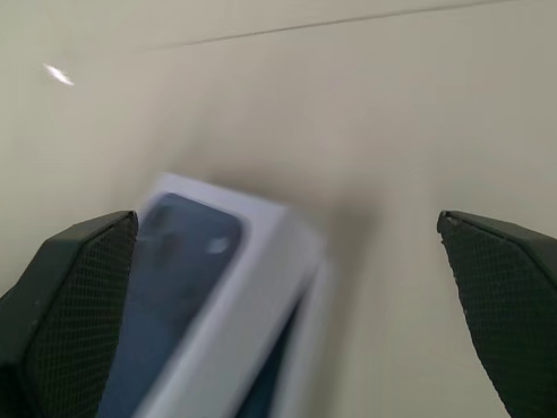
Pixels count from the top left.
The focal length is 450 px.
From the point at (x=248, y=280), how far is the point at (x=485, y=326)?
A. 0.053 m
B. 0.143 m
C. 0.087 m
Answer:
C
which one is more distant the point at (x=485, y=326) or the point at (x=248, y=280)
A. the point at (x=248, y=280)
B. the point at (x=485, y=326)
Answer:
A
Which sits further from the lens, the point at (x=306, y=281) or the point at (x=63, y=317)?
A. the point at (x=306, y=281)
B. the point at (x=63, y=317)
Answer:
A
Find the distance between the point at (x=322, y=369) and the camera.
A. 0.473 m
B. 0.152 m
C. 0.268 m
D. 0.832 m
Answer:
B
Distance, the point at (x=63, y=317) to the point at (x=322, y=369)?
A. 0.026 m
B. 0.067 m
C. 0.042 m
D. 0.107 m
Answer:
D
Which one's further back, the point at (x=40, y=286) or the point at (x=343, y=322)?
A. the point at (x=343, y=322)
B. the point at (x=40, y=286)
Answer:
A
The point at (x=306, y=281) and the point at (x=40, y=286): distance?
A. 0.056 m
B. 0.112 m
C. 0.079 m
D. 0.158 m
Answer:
B
